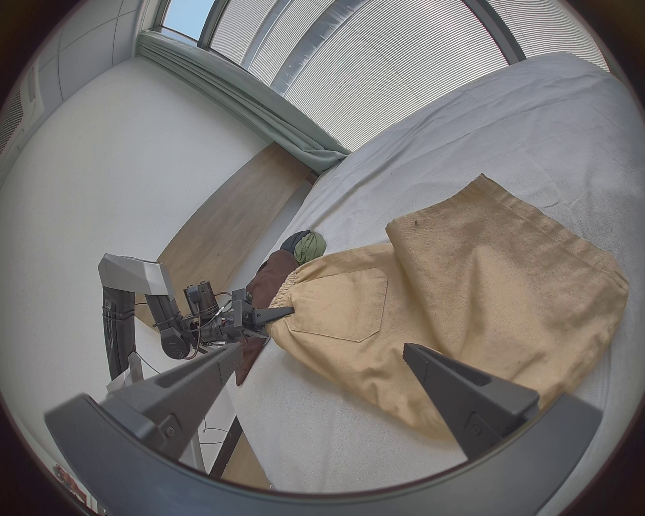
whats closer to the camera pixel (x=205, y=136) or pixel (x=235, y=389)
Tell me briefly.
Looks like pixel (x=235, y=389).
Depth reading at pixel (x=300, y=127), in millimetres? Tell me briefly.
Roughly 1034 mm.
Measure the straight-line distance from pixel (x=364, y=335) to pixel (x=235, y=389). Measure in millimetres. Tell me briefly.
Around 452 mm.
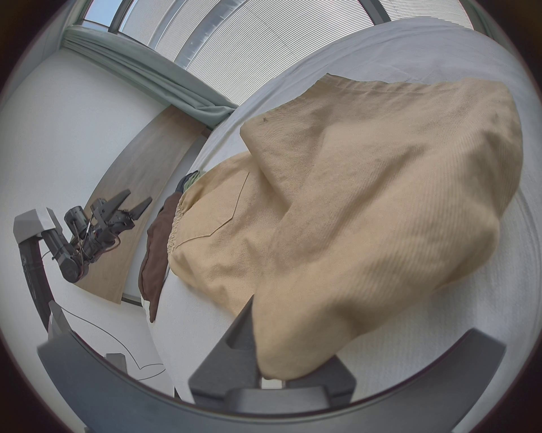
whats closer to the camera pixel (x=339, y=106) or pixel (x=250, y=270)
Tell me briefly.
Looks like pixel (x=250, y=270).
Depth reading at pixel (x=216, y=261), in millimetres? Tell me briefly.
Roughly 124 mm.
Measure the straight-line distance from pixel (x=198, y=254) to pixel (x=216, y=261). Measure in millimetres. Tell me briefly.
Around 29 mm.
